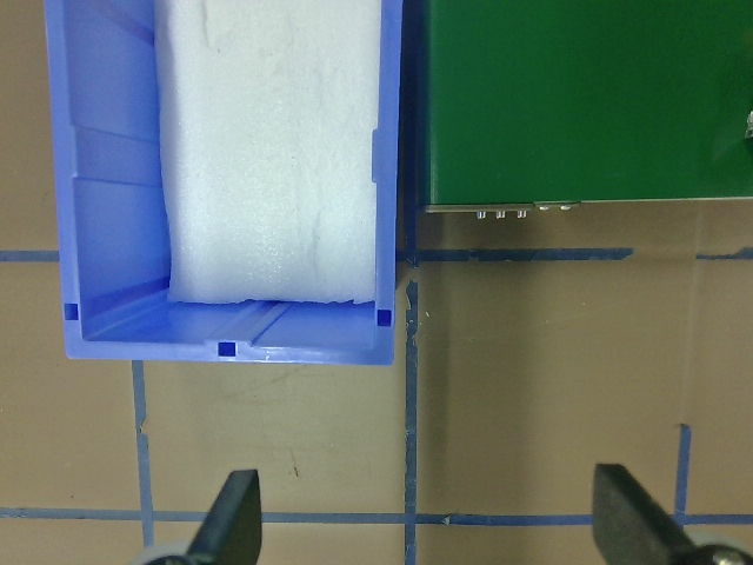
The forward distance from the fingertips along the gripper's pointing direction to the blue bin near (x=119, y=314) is 21.4 centimetres.
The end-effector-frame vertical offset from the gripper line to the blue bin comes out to 1.2 centimetres up.
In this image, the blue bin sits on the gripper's left.
